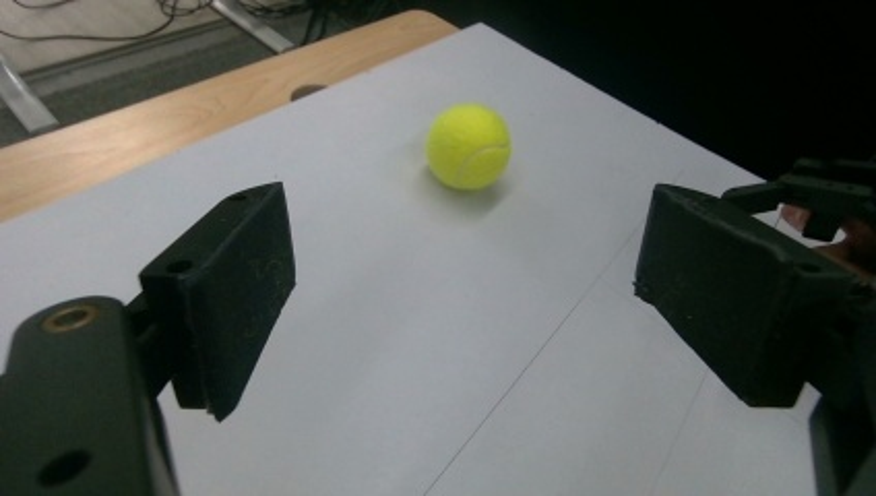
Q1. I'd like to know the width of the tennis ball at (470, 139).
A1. ~2.4 in

